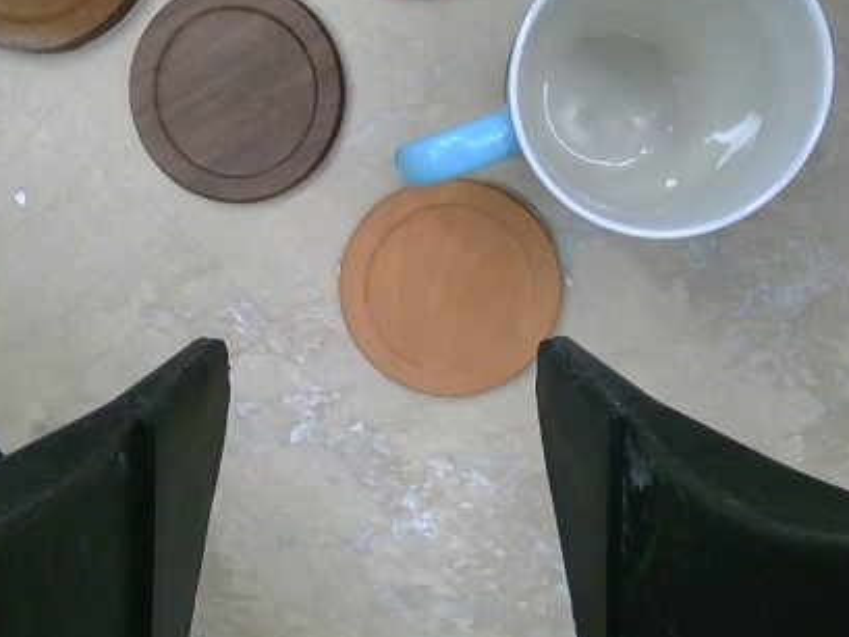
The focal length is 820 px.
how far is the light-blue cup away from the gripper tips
Approx. 21.2 cm
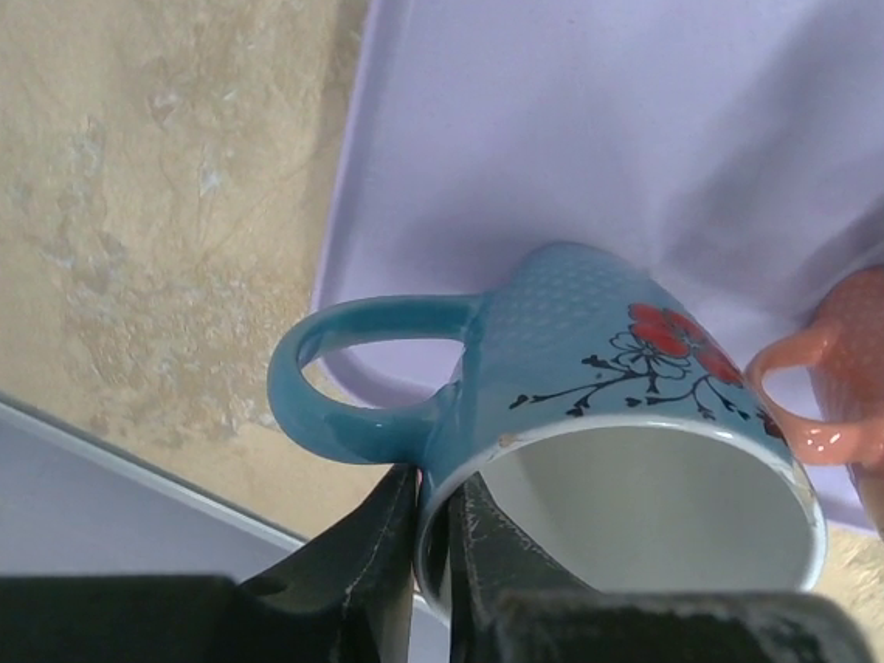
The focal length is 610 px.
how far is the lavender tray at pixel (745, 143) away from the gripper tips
Approx. 12.9 cm
